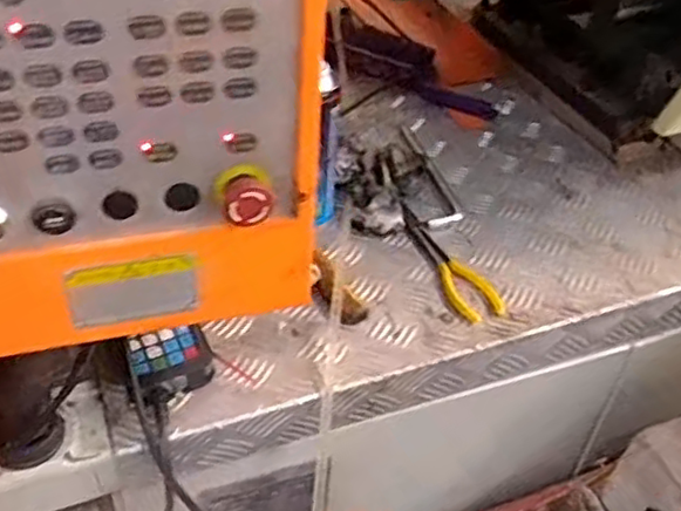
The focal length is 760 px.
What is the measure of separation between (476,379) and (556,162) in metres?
0.39

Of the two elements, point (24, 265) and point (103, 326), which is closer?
point (24, 265)

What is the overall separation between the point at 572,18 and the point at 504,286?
56.7cm

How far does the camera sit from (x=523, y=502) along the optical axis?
42.03 inches

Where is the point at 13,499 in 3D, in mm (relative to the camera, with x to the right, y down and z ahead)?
(-311, 232, 707)

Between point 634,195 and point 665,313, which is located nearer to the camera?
point 665,313

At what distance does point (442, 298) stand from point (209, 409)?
0.31m

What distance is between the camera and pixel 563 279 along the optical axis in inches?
37.03

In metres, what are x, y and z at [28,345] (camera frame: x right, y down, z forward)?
(-0.242, 0.070, 0.577)

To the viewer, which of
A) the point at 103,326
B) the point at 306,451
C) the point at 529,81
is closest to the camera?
the point at 103,326

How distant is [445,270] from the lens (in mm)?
929

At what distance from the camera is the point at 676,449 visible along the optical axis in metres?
0.95

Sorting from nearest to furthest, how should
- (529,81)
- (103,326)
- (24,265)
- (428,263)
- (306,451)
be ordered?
(24,265) < (103,326) < (306,451) < (428,263) < (529,81)

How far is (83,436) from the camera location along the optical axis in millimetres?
728

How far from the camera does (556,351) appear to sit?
2.987ft

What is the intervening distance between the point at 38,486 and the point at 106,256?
29.7 cm

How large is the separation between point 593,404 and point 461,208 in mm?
369

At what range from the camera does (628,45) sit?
1.16 metres

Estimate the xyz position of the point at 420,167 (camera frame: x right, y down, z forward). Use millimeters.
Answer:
(110, -122, 1048)

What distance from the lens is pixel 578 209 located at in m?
1.04

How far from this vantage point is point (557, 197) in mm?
1058

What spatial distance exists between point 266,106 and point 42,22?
152mm

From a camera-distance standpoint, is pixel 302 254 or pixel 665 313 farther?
pixel 665 313
